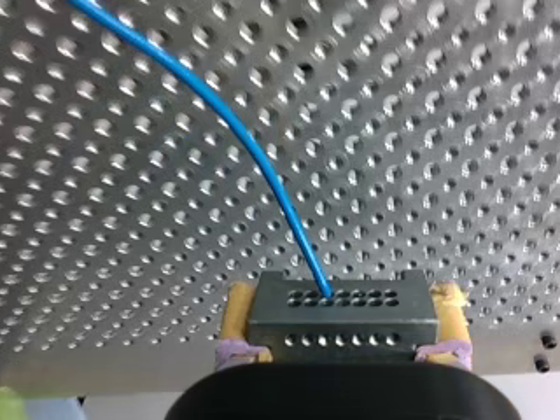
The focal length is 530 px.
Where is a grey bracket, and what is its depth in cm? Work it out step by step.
Location: (370, 324)
Edge pixels: (251, 316), (434, 316)
Size in pixels = 434 - 251 = 183 px
Physical size ≈ 3.8 cm
Depth = focal length × physical size / size in pixels = 530 × 3.8 / 183 = 11.0 cm
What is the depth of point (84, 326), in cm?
36.3
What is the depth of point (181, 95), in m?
0.24
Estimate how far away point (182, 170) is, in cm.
27.8
